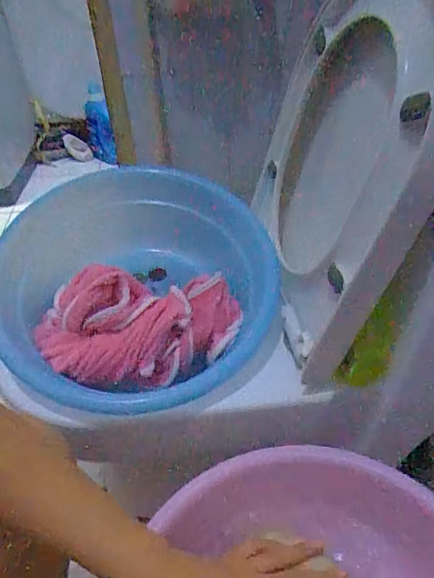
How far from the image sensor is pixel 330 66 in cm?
40.4

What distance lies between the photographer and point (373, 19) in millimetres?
335

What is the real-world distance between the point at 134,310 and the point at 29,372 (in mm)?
142

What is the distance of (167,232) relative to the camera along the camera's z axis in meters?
0.69

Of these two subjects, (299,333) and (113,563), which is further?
(299,333)

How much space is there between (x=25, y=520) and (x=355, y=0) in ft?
1.46

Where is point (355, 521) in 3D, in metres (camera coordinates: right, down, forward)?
(0.140, 0.235, 0.438)

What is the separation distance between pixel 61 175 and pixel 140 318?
0.24m

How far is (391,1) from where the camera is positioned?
12.44 inches

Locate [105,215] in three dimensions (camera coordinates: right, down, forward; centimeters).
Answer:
(-17.1, -11.2, 69.6)

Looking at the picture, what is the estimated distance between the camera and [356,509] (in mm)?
438

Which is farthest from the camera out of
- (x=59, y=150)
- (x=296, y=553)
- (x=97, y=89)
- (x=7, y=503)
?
(x=59, y=150)

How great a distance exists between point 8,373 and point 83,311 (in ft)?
0.36

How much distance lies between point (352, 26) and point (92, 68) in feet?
0.73

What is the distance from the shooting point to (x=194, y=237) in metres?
0.68

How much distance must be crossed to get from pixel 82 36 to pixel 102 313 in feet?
0.99

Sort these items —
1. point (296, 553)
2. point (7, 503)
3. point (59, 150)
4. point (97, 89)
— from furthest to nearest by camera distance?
point (59, 150)
point (97, 89)
point (296, 553)
point (7, 503)

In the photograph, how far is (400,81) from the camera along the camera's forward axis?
43.1 centimetres

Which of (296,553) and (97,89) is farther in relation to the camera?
(97,89)

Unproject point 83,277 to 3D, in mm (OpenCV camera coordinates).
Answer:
(-166, -13, 559)

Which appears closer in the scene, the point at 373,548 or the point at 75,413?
the point at 373,548

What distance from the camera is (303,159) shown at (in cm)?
59.6

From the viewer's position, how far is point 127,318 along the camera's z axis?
56.0 centimetres
